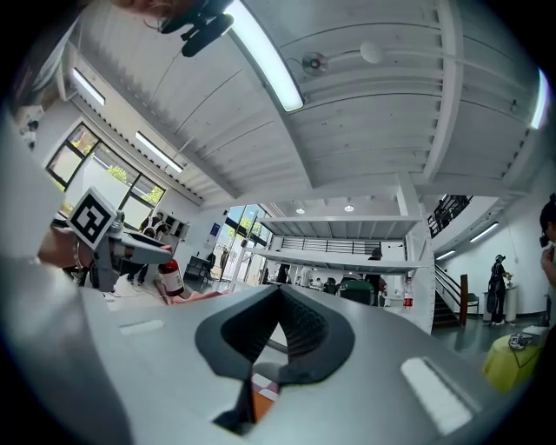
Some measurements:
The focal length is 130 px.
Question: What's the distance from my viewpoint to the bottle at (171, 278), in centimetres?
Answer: I'd estimate 19.0 centimetres.

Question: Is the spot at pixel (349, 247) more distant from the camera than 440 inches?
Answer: no

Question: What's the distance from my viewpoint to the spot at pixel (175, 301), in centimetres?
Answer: It's about 111.2 centimetres away.

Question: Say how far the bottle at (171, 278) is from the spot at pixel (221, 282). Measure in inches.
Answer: Estimated: 220.2 inches.

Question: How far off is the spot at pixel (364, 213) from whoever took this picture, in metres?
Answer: That's 5.621 metres.

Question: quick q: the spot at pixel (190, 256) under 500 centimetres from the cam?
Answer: yes

